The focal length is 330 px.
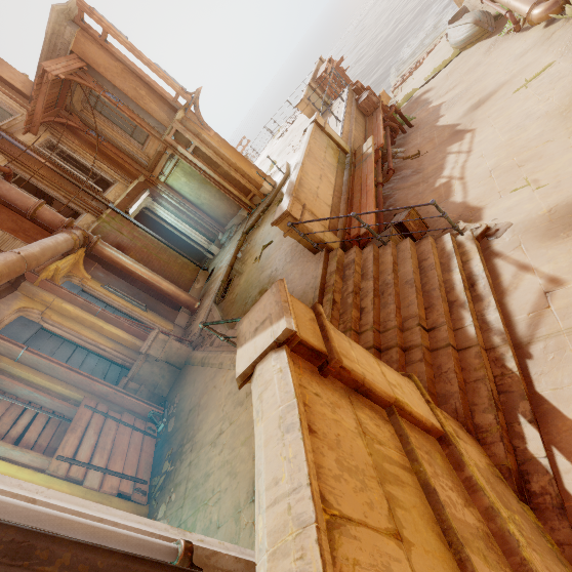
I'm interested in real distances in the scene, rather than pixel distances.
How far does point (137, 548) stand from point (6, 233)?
37.0 feet

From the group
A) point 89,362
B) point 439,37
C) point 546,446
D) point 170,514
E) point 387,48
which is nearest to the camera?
point 546,446

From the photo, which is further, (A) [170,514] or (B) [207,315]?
(B) [207,315]

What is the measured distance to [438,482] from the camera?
2.25 metres

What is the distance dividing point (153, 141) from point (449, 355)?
13.9 metres

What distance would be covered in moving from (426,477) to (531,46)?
15100mm

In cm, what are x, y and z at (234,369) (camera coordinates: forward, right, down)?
(532, -84, 135)

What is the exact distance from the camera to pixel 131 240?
12389 millimetres

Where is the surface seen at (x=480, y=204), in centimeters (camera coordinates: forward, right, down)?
(679, 401, -169)

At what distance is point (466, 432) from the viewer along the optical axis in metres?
3.75

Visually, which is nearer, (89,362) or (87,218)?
(89,362)

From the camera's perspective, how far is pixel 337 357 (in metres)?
2.23

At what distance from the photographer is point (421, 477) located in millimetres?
2115

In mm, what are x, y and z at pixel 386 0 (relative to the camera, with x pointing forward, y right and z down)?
(74460, 22977, -64934)

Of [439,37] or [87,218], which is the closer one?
[87,218]

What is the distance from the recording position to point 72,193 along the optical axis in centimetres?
1182

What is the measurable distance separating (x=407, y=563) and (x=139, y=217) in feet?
53.3

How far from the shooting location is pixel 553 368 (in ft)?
12.7

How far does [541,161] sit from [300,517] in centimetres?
804

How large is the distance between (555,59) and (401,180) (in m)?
5.01

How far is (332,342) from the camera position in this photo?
93.6 inches

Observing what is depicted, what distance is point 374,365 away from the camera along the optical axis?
2.88 m

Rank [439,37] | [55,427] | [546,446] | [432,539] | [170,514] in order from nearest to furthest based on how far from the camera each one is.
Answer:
[432,539] < [546,446] < [170,514] < [55,427] < [439,37]
